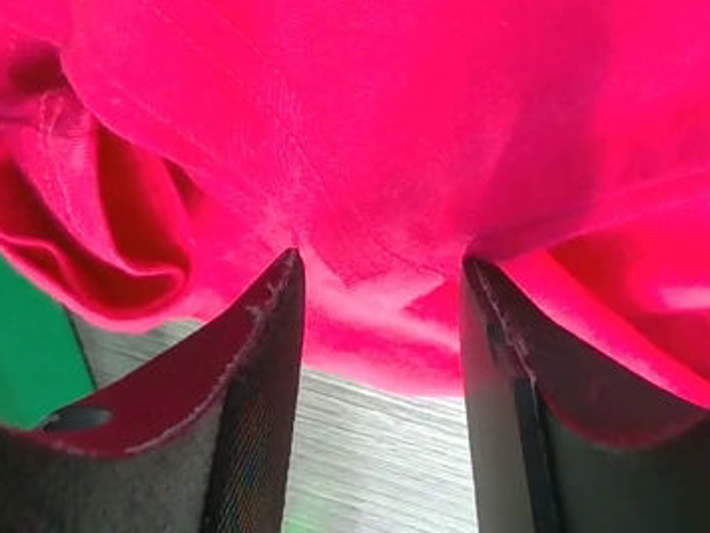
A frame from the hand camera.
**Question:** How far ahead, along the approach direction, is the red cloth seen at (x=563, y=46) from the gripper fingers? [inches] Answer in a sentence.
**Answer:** The red cloth seen at (x=563, y=46) is 0.7 in ahead.

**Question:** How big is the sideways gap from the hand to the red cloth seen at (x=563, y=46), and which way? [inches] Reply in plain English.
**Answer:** 1.2 in right to line up with the red cloth seen at (x=563, y=46).

